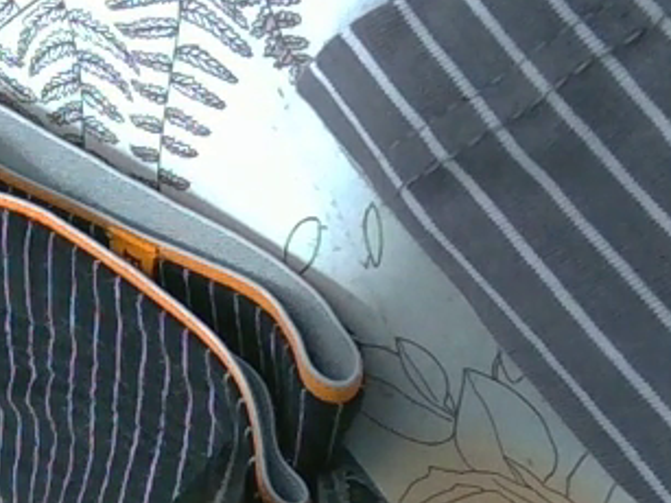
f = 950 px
1. Tell me if point (665,138) is nearer to the camera than 19 cm. Return a boolean.
True
2. Of the two, point (38,119) and point (431,49), which one is farther back? Reply in plain English.
Point (38,119) is farther.
3. Where along the depth axis is point (189,213), counting from the camera (centimetres)? Reply in plain English.
The camera is 14.5 cm from point (189,213).
4. Compute the depth of point (405,90) in camera coordinates. In centimetres, please. Reply in plain English.
Roughly 10.3 cm.
5. Tell me if point (322,33) is nearer to the camera than 20 cm. Return a boolean.
True
6. At what distance from the camera does point (206,396) appear (centimetres)? Reply in plain English.
The camera is 14.7 cm from point (206,396).
7. For the log: distance between point (189,213) and point (405,90) (centimetres)? Reply in plain English.
5.3 cm or so.
